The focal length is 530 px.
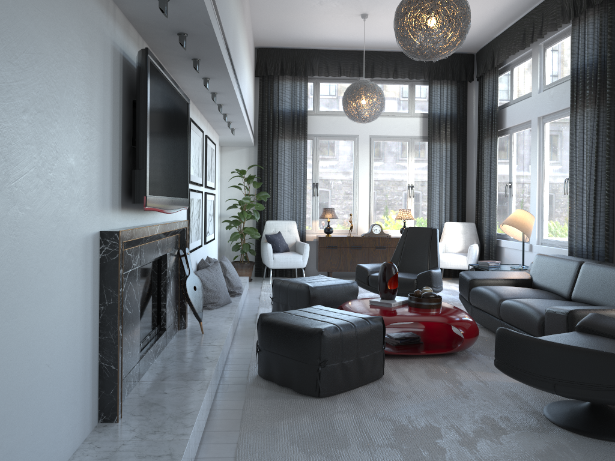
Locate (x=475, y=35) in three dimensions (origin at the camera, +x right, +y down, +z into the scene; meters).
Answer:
(2.22, -2.29, 7.03)

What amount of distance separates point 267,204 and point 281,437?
5421mm

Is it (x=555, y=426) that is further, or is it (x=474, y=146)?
(x=474, y=146)

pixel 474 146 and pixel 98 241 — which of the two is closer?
pixel 98 241

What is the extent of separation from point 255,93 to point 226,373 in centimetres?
524

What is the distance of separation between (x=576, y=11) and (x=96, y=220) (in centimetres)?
503

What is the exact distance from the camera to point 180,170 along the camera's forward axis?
10.6ft

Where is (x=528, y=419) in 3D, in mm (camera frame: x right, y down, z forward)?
(1061, 1010, 2550)

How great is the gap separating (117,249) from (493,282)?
11.7ft

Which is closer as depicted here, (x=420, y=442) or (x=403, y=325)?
(x=420, y=442)

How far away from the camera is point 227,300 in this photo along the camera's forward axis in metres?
4.67

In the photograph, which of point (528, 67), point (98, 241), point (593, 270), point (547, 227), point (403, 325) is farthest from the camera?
point (528, 67)

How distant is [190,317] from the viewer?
4146mm

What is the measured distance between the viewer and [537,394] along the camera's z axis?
2906mm

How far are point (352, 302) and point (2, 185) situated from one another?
3.05 metres

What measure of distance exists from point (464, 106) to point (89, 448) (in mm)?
7097

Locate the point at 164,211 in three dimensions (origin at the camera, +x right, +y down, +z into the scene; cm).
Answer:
(-75, 1, 279)

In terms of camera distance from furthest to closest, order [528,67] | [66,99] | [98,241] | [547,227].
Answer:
1. [528,67]
2. [547,227]
3. [98,241]
4. [66,99]

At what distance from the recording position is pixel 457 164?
307 inches

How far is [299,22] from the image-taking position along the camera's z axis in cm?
660

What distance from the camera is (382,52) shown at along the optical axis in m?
7.69

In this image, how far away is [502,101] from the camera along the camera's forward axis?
23.8ft

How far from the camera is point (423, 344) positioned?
3918 mm
